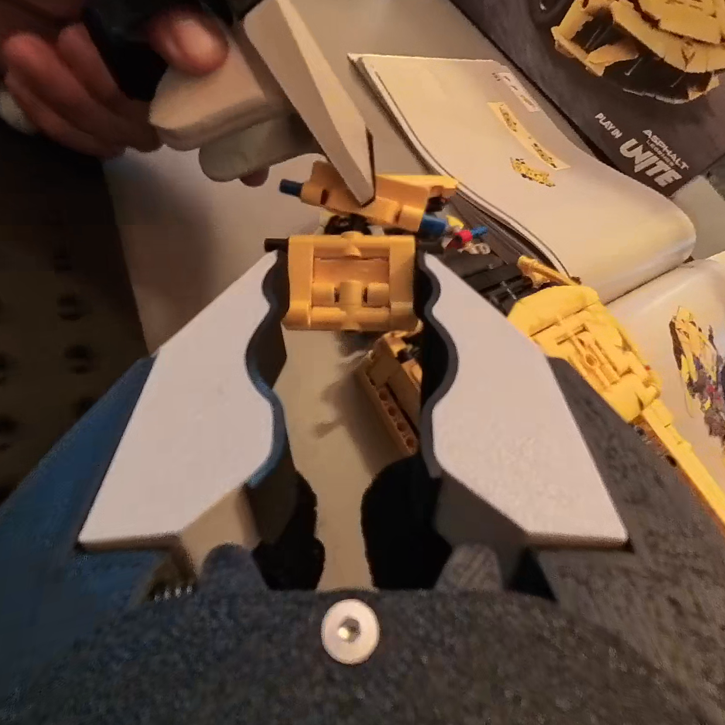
Prompt: I'd like the distance from the camera to the spot at pixel (625, 414).
Response: Approximately 194mm

Prompt: I'd like the distance from the camera to the spot at pixel (409, 245).
Response: Approximately 139mm

Prompt: I'd like the distance from the camera to the yellow block at (349, 282).
Response: Approximately 139mm

